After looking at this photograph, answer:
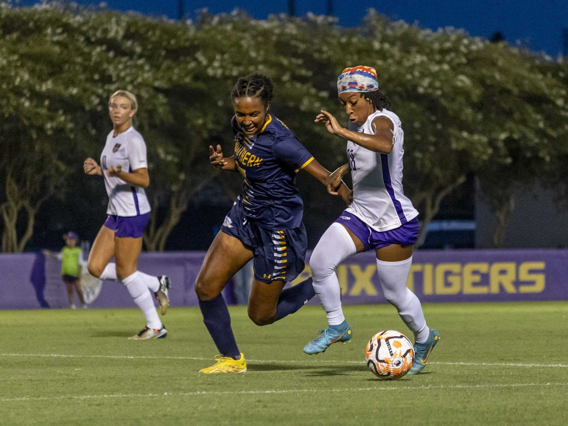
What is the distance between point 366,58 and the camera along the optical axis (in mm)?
58488

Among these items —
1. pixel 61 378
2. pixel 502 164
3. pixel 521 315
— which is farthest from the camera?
pixel 502 164

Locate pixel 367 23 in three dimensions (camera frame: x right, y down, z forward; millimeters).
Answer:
(2503, -5711, 62581)

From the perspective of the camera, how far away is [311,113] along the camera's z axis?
56.9 m

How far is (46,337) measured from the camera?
24672mm

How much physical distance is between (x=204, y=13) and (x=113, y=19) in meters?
6.04

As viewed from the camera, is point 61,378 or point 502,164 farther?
point 502,164

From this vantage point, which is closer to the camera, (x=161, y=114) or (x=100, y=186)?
(x=161, y=114)

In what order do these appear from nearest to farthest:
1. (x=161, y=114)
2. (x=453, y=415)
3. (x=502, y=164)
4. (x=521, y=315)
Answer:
(x=453, y=415), (x=521, y=315), (x=161, y=114), (x=502, y=164)

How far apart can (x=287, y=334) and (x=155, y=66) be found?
3067 cm

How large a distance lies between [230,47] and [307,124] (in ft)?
9.92

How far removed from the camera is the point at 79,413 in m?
11.8

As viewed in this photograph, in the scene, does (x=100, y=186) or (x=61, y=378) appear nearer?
(x=61, y=378)

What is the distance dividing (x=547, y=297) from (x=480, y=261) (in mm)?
1575

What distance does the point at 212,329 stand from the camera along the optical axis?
50.7 feet

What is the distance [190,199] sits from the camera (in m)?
74.5

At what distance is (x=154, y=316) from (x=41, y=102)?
2829 cm

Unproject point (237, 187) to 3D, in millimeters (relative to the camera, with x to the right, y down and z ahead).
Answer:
(-1476, -812, 66384)

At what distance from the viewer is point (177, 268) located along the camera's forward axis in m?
38.5

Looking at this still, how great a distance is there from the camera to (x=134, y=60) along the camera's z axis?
179ft

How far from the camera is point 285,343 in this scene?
73.5 ft

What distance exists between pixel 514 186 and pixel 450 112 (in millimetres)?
11727

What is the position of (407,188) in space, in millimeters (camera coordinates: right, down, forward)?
(3920, -785, 66105)
